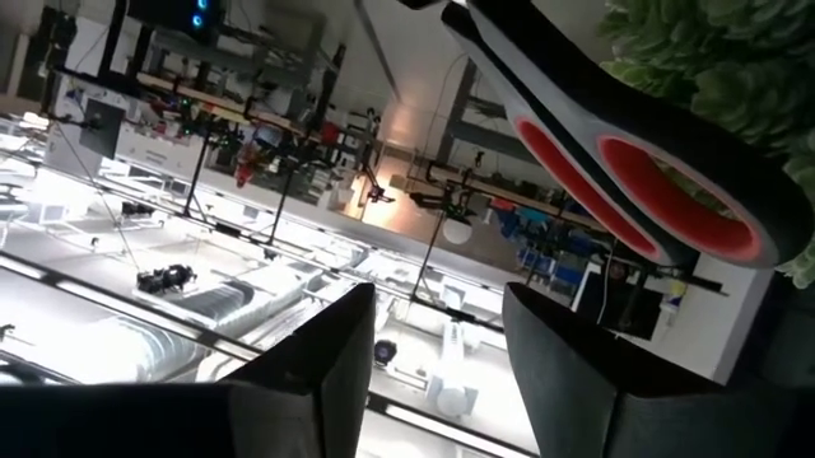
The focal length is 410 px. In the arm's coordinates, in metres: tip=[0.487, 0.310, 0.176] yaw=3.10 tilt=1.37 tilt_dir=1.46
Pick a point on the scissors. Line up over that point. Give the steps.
Scissors: at (638, 178)
Going straight down, the gripper lands at: (527, 92)
Gap right in the image ≈ 0.033 m
Gap up in the image ≈ 0.004 m
Image right, in the arm's axes = (cos(yaw), sin(yaw)) = (cos(3.10), sin(3.10)) = (-0.999, 0.042)
Image up, in the arm's axes = (-sin(yaw), cos(yaw)) = (-0.042, -0.999)
Move = gap right × image right + gap up × image up = 0.033 × (-0.999, 0.042) + 0.004 × (-0.042, -0.999) = (-0.033, -0.003) m
New position = tip + move = (0.487, 0.310) + (-0.033, -0.003) = (0.454, 0.307) m
Length of the move = √((-0.033)² + (-0.003)²) = 0.033 m
Lined up before moving (within 0.02 m)? 0.033 ≥ 0.02, so no
